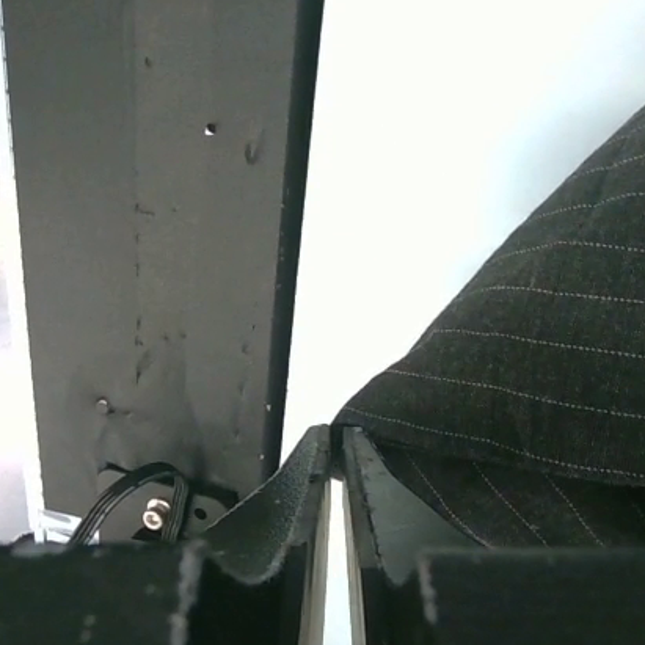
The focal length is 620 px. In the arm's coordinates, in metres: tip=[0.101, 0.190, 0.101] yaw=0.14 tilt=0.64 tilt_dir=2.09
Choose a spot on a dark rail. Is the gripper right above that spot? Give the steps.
Dark rail: at (145, 223)
Going straight down, the gripper lands at: (334, 431)
Offset right in the picture ≈ -0.103 m
Offset up in the picture ≈ 0.040 m
Picture right, in the arm's axes = (cos(yaw), sin(yaw)) = (cos(0.14), sin(0.14)) = (0.990, 0.140)
Picture up, in the arm's axes = (-sin(yaw), cos(yaw)) = (-0.140, 0.990)
Move = offset right × picture right + offset up × picture up = -0.103 × (0.990, 0.140) + 0.040 × (-0.140, 0.990) = (-0.108, 0.025) m
New position = tip + move = (0.101, 0.190) + (-0.108, 0.025) = (-0.007, 0.215) m
Length of the move = √((-0.108)² + 0.025²) = 0.111 m
Lined up (within 0.02 m)? 0.111 ≥ 0.02, so no
